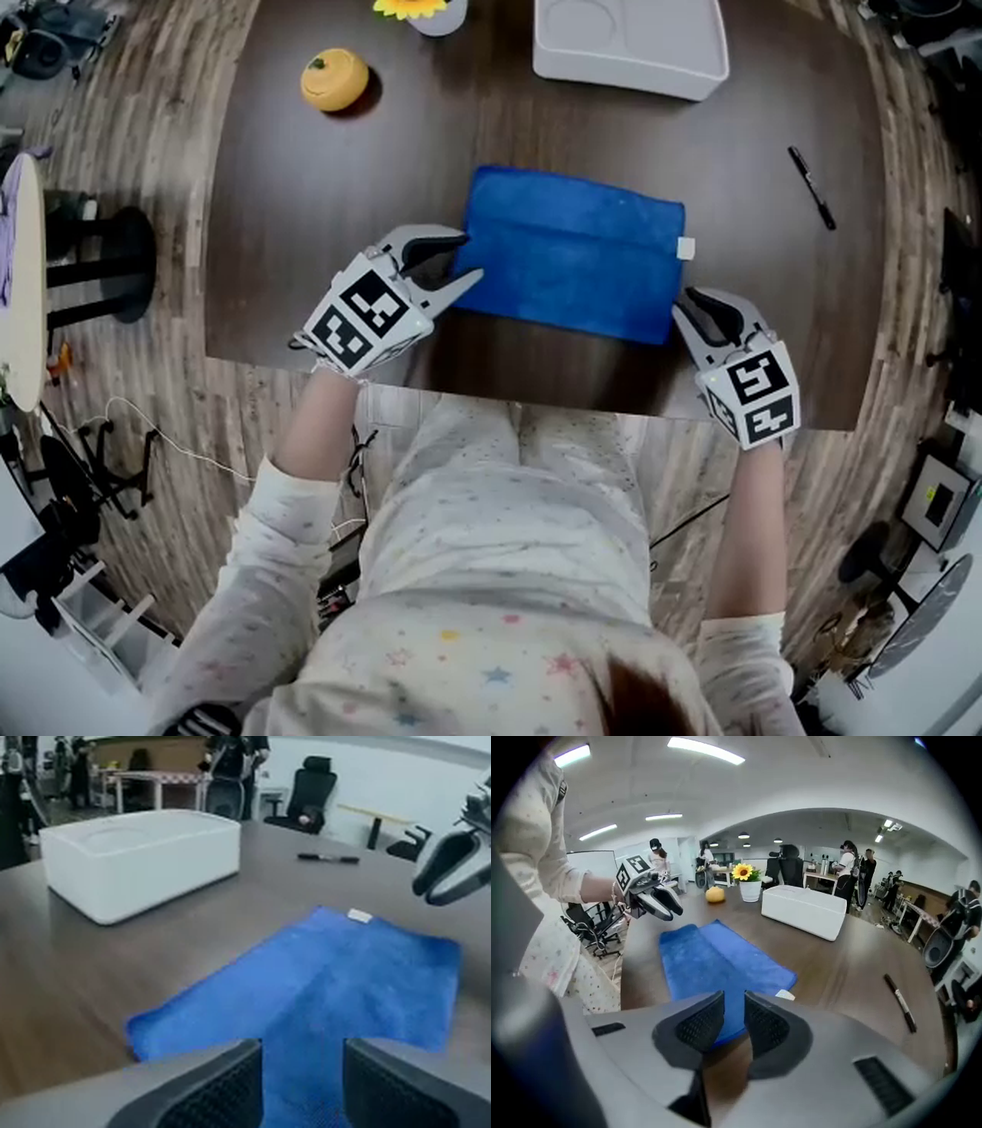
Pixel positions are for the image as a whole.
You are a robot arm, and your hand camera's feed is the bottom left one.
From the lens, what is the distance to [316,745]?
2.460 metres

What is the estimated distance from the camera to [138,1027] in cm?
20.4

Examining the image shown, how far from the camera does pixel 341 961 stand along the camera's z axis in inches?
10.87

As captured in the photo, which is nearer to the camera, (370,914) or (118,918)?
(118,918)

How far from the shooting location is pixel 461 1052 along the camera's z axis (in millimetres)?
178

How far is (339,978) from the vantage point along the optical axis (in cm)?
25.3

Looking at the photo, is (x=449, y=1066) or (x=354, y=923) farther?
(x=354, y=923)

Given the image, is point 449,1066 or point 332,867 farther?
point 332,867

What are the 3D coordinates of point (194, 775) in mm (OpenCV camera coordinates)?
(-729, -2052, 3378)

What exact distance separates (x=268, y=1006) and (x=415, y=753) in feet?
9.189

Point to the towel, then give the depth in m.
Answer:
(314, 987), 0.244 m

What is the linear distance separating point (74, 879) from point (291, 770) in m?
3.039

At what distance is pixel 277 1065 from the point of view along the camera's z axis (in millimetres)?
183

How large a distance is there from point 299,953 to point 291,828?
2.537 meters

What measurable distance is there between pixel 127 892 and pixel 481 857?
39.7cm

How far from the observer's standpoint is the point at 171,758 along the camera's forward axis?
11.797 feet

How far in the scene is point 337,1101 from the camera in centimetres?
15.7

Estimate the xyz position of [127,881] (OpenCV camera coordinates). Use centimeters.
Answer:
(-13.9, -5.7, 31.8)
